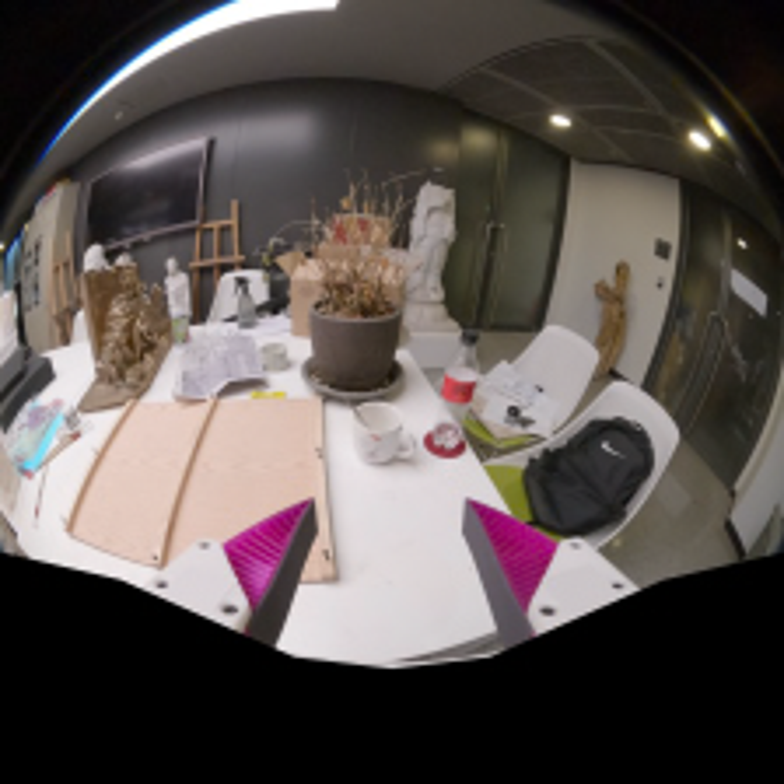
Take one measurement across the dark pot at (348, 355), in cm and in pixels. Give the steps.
True span: about 19.0 cm
Edge pixels: (311, 349), (392, 352)
Apparent span = sqrt((392 - 311)^2 + (352 - 349)^2) = 81 px
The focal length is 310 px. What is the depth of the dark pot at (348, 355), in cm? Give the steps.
Distance = focal length * true span / apparent span = 310 * 19.0 / 81 = 72.7 cm
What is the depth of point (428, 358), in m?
2.416
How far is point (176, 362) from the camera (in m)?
0.818
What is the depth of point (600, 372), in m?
2.834
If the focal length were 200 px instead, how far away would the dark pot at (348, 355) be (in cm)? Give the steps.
Distance = focal length * true span / apparent span = 200 * 19.0 / 81 = 46.9 cm
